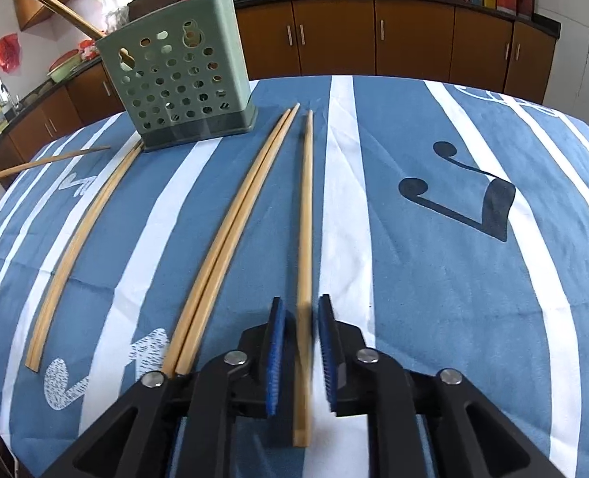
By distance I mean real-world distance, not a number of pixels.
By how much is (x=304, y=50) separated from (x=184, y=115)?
1180 millimetres

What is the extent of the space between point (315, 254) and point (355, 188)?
6.0 centimetres

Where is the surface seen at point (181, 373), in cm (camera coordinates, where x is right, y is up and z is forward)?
(-5.5, -6.5, 11.2)

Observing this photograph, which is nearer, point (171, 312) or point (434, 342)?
point (434, 342)

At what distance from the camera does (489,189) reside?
0.166m

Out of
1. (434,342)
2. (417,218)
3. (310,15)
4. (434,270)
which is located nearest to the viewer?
(434,342)

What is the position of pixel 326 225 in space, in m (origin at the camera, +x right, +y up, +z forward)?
(0.019, 0.008, 0.164)

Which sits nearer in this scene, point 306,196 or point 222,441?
point 222,441

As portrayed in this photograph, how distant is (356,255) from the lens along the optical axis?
0.148 meters

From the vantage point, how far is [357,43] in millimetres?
1037

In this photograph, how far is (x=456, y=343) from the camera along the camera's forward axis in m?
0.108

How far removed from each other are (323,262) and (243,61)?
0.687 ft

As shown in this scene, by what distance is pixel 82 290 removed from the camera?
0.511ft

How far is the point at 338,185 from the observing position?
7.26 inches

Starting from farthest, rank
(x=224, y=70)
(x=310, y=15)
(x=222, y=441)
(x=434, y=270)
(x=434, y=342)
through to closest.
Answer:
(x=310, y=15) → (x=224, y=70) → (x=434, y=270) → (x=434, y=342) → (x=222, y=441)

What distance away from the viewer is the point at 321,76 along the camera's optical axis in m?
0.329

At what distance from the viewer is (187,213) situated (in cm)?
18.8

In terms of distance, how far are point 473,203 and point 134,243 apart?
9.64 inches

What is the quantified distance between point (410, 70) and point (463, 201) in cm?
134.8

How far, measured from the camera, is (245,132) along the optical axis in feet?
0.816

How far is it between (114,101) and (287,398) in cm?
185.7

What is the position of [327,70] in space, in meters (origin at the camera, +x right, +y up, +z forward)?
(0.160, 0.846, 1.172)
